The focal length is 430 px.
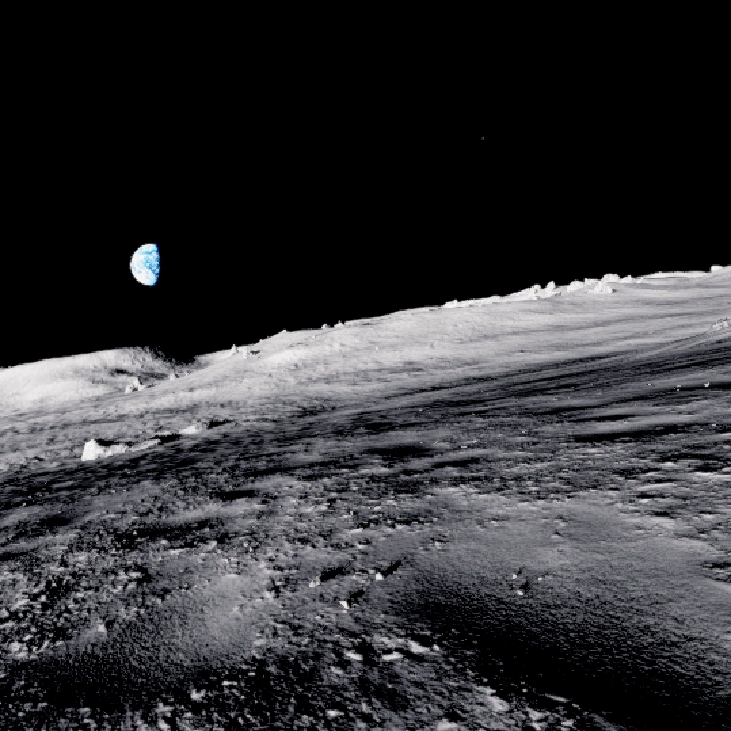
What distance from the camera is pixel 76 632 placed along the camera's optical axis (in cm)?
201

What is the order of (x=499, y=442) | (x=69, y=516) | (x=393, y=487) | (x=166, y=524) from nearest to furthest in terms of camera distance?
1. (x=393, y=487)
2. (x=166, y=524)
3. (x=499, y=442)
4. (x=69, y=516)

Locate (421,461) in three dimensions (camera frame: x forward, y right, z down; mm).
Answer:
(4384, 568, 1001)

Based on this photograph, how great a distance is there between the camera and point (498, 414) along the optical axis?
6.89 m

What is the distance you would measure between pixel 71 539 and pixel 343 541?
3.06m

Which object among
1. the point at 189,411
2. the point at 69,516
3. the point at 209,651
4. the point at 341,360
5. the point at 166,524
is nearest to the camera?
the point at 209,651

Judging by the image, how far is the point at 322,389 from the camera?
4725cm

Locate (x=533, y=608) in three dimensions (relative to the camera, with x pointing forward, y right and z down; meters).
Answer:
(1.49, 0.59, 0.86)

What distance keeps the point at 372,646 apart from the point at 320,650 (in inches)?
7.4

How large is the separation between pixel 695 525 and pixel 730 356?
27.1 ft

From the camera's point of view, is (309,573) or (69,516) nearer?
(309,573)

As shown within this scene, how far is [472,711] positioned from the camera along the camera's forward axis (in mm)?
1087

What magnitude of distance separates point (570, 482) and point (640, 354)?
649 inches

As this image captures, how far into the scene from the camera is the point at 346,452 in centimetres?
603

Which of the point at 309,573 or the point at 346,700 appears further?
the point at 309,573

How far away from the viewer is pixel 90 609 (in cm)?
225

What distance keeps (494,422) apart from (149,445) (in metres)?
25.0

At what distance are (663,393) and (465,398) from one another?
6.91 metres

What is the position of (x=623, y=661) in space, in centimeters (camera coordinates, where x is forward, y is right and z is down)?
(116, 72, 83)

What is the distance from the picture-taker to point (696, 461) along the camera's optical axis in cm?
272

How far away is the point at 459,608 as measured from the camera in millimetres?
1580

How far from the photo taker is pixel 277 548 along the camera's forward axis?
2626mm

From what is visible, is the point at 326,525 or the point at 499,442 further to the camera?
the point at 499,442
